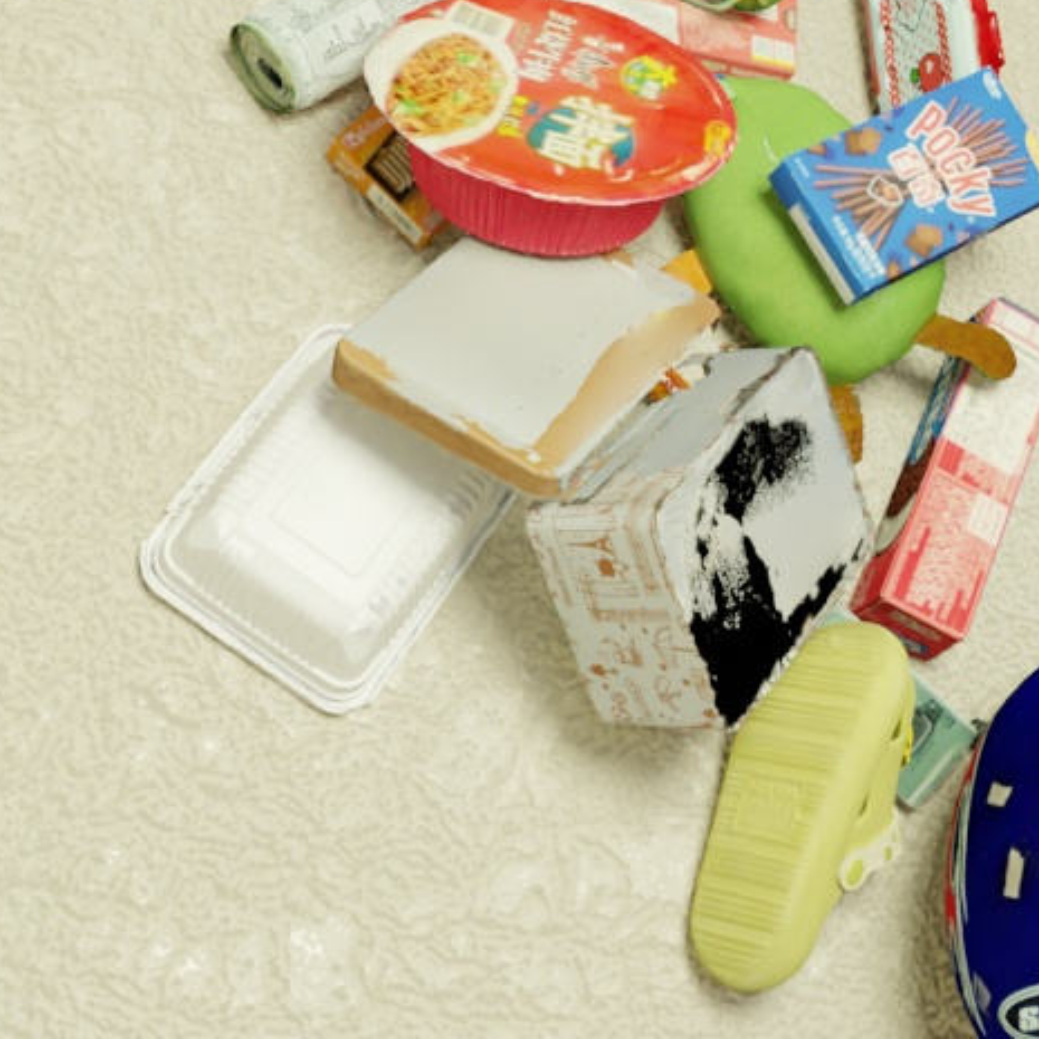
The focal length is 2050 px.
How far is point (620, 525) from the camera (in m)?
0.951
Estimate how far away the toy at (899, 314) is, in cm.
116.1
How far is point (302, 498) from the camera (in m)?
0.986
